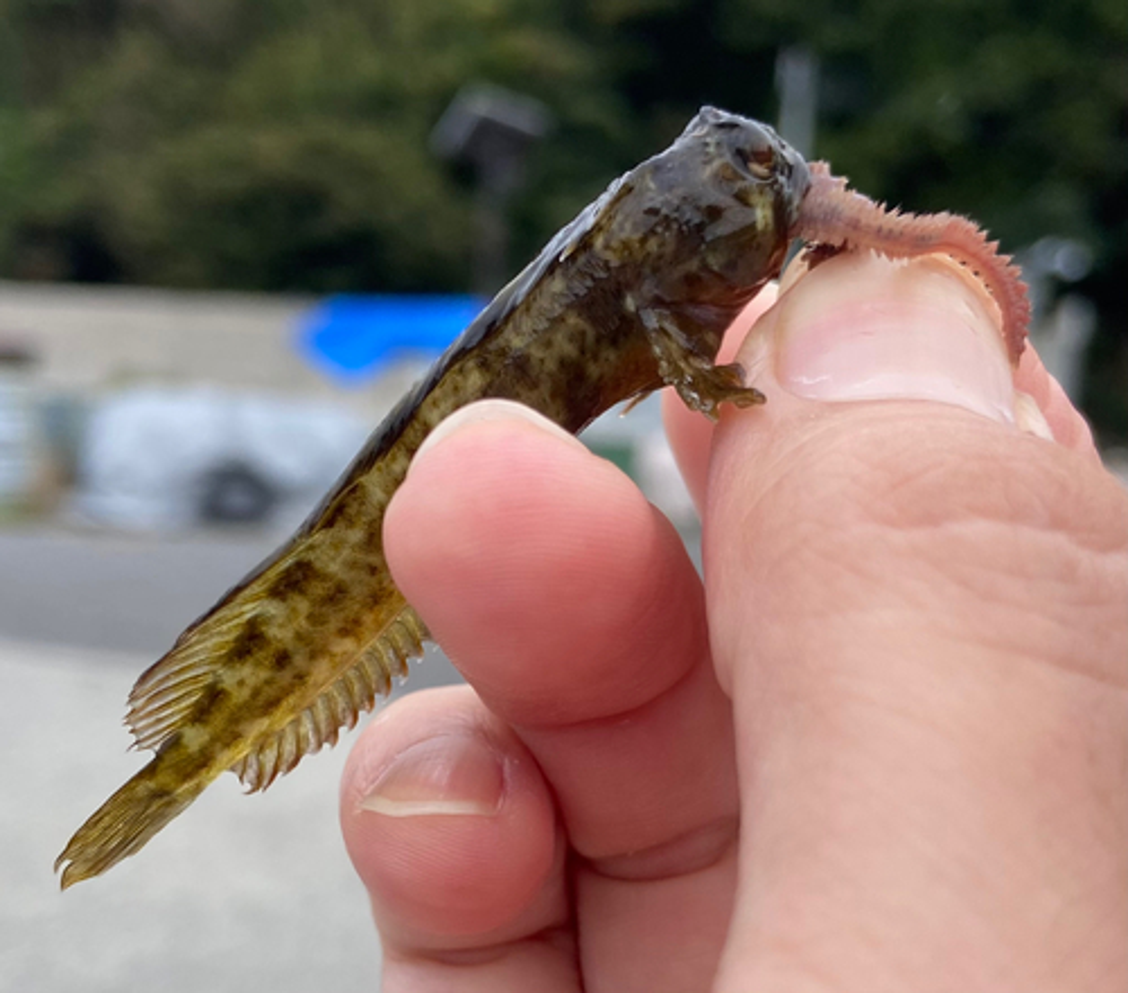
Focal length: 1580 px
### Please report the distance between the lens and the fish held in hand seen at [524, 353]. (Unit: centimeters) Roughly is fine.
11

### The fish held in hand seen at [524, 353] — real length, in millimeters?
70

